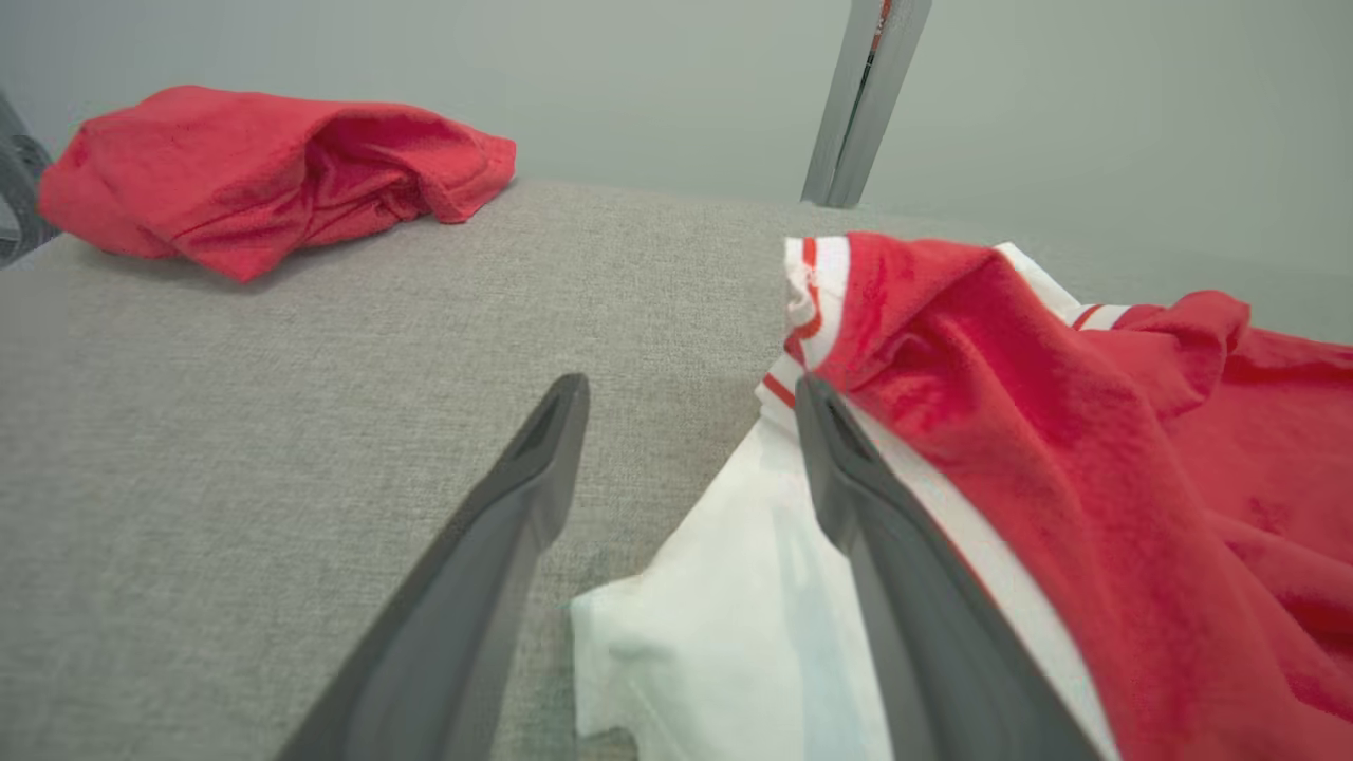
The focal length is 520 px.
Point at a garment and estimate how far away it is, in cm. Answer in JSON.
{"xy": [223, 178], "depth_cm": 19.6}
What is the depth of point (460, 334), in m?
0.20
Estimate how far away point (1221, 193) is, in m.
0.62
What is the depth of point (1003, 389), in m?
0.12
